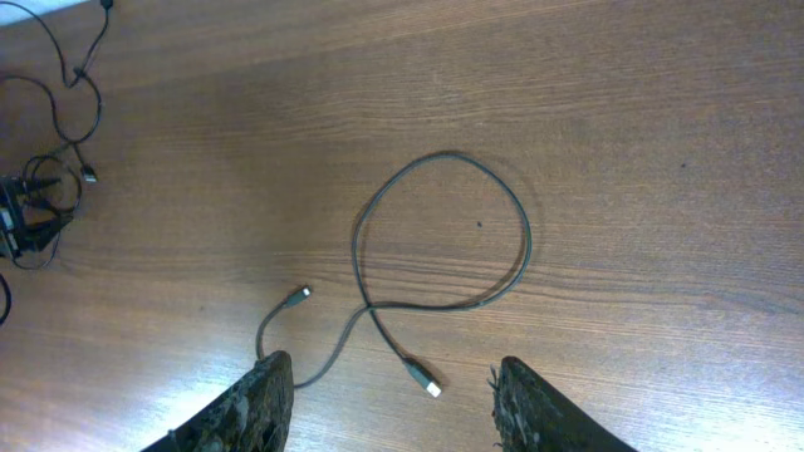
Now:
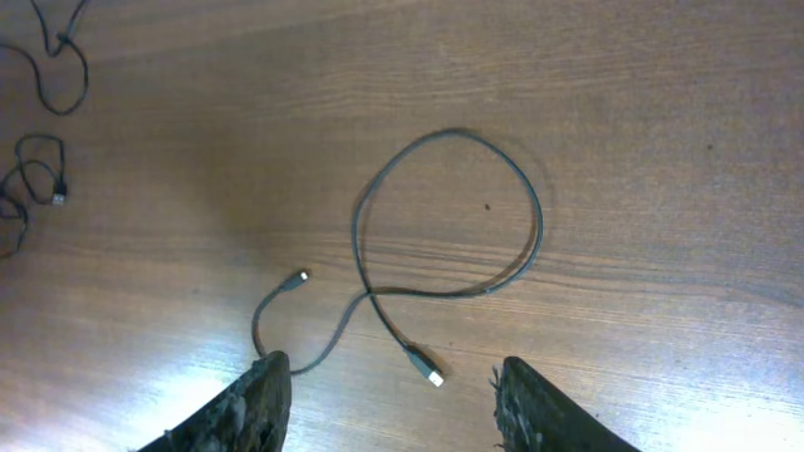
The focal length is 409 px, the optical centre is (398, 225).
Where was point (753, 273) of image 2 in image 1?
[729, 282]
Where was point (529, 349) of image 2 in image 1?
[522, 359]
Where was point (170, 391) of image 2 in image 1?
[176, 407]
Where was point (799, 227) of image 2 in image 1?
[768, 239]
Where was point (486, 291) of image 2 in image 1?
[480, 304]
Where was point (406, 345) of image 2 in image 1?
[404, 358]
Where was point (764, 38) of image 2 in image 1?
[727, 66]
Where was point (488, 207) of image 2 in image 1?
[480, 224]
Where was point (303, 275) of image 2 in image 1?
[305, 291]
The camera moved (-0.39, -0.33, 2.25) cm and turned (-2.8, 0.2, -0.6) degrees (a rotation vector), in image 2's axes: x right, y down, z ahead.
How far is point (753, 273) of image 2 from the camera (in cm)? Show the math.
Same point in image 1: (729, 282)
Lens distortion: small
Without the rotation = (729, 282) rotated by (2.8, -0.2, 0.6) degrees = (724, 265)
Parallax in x = 724 - 753 = -29 px
Pixels from centre = 724 - 398 = 326 px
Depth = (focal length * move right - pixels from centre * move ahead) / parallax = (409 * (-0.39) - 326 * 2.25) / (-29) = (-159.51 - 733.5) / (-29) = -893.01 / (-29) = 30.8 cm
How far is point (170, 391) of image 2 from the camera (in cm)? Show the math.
Same point in image 1: (176, 407)
Lens distortion: small
Without the rotation = (176, 407) rotated by (2.8, -0.2, 0.6) degrees = (177, 382)
Parallax in y = 382 - 391 = -9 px, too small to triangulate
Depth by eye ~ 53.4 cm
